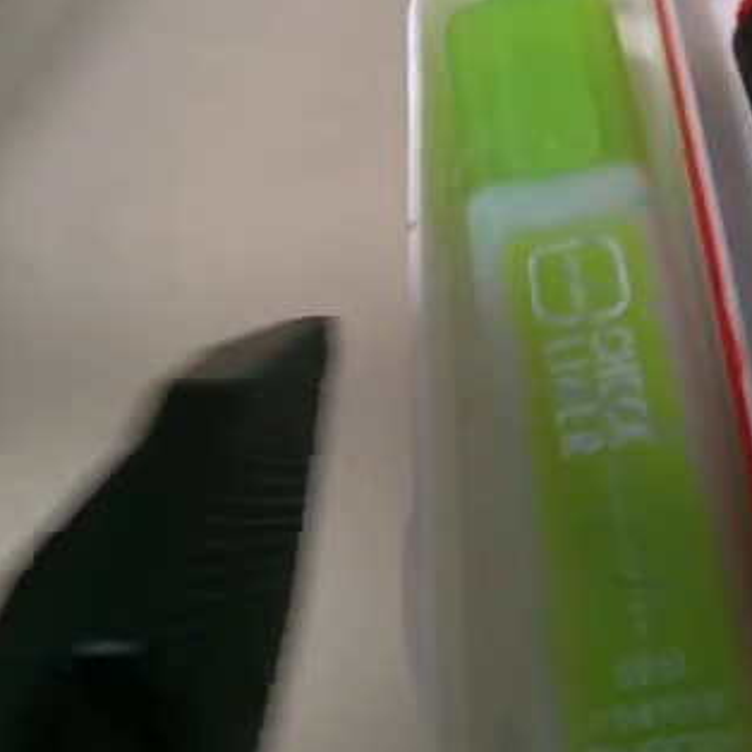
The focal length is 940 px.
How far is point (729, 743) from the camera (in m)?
0.097
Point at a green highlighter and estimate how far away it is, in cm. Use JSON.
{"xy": [652, 743], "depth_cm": 9.7}
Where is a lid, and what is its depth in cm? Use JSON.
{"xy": [544, 106], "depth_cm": 14.0}
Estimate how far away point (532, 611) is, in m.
0.107
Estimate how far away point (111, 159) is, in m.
0.168
